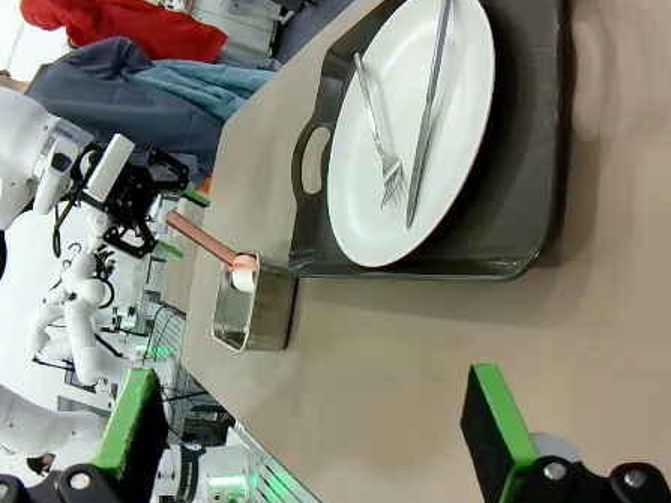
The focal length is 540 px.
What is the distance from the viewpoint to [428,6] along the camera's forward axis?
45.7 centimetres

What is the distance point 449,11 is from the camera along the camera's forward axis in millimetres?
424

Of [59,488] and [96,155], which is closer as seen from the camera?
[59,488]

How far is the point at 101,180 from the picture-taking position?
57.8cm

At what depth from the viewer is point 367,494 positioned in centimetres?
43.6

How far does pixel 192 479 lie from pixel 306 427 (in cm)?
59.7

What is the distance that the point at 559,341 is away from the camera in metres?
0.296

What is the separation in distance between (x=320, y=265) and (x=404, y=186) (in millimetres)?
176

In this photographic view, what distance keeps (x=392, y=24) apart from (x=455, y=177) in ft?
0.704

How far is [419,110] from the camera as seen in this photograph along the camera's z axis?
456 mm

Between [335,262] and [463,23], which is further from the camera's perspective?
[335,262]

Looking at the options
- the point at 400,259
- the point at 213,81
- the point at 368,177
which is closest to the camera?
the point at 400,259

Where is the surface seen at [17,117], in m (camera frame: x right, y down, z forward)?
(-0.397, -0.164, 0.585)

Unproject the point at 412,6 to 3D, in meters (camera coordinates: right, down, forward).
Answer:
(0.073, -0.232, 0.478)

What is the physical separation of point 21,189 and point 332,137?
0.407m

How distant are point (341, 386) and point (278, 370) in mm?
168

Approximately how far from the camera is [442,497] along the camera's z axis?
1.157 feet

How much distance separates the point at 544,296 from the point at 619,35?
16.8 cm

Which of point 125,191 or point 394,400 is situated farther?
point 125,191

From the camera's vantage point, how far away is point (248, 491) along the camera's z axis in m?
1.038

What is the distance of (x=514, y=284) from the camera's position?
34.0 cm

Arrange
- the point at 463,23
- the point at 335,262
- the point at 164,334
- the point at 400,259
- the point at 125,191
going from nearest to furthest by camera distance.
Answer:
the point at 463,23 → the point at 400,259 → the point at 335,262 → the point at 125,191 → the point at 164,334

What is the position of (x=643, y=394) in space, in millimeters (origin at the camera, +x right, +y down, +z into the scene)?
(153, 72, 236)
